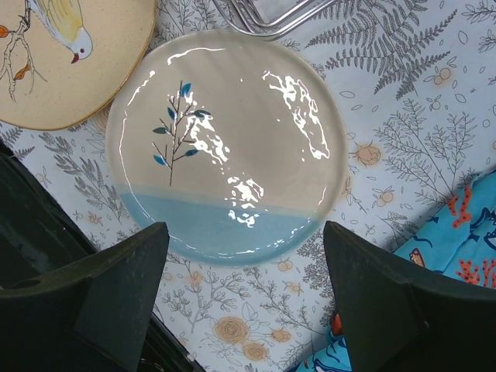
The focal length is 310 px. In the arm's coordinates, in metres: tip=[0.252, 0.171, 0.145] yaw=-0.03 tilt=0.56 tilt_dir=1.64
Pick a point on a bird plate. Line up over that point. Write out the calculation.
Bird plate: at (70, 52)
Spot straight below the gripper: (256, 166)
Gap right in the image ~ -0.152 m
Gap up in the image ~ 0.094 m
Image right, in the arm's axes = (cos(yaw), sin(yaw)) = (cos(-0.03), sin(-0.03)) = (1.000, -0.030)
Image up, in the arm's axes = (-sin(yaw), cos(yaw)) = (0.030, 1.000)
Move = gap right * image right + gap up * image up = -0.152 * (1.000, -0.030) + 0.094 * (0.030, 1.000) = (-0.149, 0.099) m
Target = tip + move = (0.252, 0.171) + (-0.149, 0.099) = (0.103, 0.270) m
Distance to move = sqrt((-0.149)**2 + 0.099**2) = 0.179 m
Lined up already (within 0.02 m)? 0.179 >= 0.02, so no
